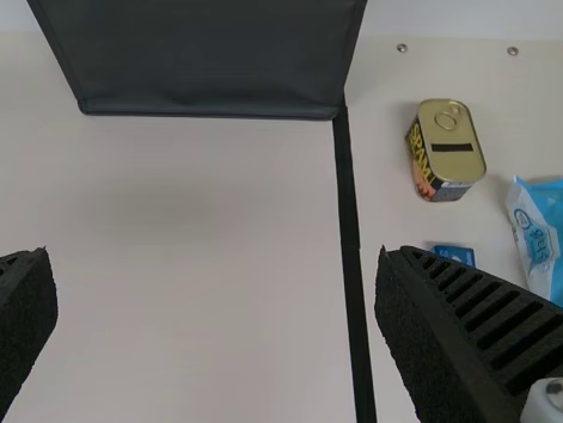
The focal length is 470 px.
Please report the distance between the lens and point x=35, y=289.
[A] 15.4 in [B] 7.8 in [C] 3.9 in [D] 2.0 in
[C] 3.9 in
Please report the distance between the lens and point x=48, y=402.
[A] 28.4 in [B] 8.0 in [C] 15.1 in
[C] 15.1 in
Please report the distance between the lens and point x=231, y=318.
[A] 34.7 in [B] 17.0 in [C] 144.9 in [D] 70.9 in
[B] 17.0 in
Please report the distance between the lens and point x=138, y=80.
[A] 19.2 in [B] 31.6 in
[A] 19.2 in
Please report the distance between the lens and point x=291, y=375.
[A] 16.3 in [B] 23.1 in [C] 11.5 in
[A] 16.3 in
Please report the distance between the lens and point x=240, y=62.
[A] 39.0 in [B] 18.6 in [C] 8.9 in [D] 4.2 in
[B] 18.6 in
